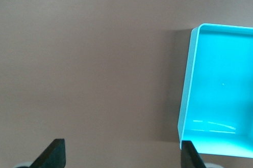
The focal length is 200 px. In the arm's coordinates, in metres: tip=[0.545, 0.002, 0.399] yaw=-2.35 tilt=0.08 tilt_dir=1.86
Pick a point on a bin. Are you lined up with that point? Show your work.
Bin: at (187, 91)
Where the gripper would land: (138, 66)
Error right in the picture ~ 0.126 m
Error up in the picture ~ -0.057 m
Picture right, in the arm's axes = (cos(yaw), sin(yaw)) = (cos(-2.35), sin(-2.35)) = (-0.703, -0.711)
Picture up, in the arm's axes = (-sin(yaw), cos(yaw)) = (0.711, -0.703)
Move = error right * picture right + error up * picture up = 0.126 * (-0.703, -0.711) + (-0.057) * (0.711, -0.703) = (-0.129, -0.050) m
Goal = tip + move = (0.545, 0.002) + (-0.129, -0.050) = (0.416, -0.048) m
Length of the move = sqrt((-0.129)**2 + (-0.050)**2) = 0.138 m
Lined up (within 0.02 m)? 0.138 >= 0.02, so no
